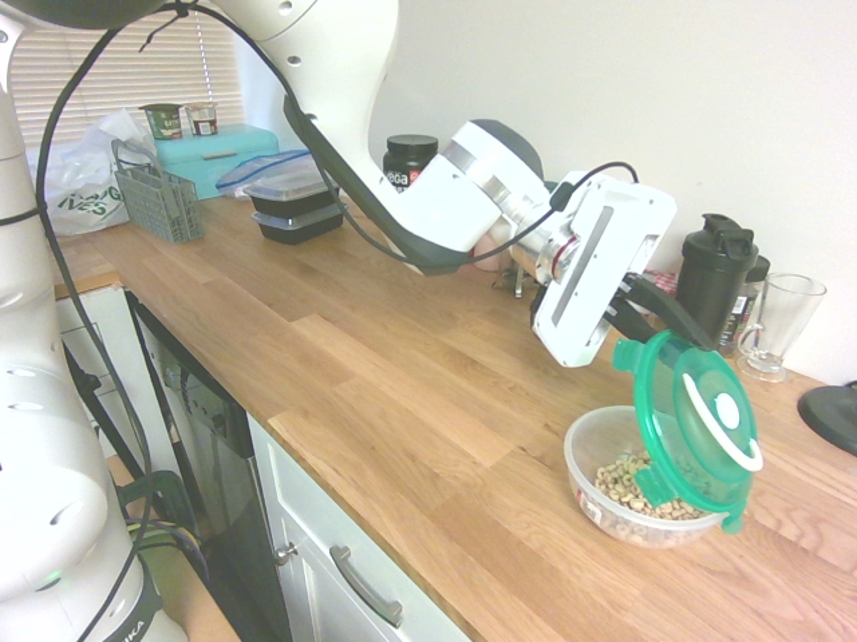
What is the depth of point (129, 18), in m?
0.255
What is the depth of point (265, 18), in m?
0.348
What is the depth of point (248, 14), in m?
0.348
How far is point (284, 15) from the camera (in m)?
0.345
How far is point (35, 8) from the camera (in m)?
0.241
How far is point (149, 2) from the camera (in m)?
0.253
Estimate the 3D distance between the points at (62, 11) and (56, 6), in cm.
0.5
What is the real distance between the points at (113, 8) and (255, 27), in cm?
13.1
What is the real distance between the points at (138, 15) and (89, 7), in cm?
2.4
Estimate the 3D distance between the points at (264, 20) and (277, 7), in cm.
1.6
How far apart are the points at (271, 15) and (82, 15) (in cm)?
13.3
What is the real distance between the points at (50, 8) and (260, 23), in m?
0.143
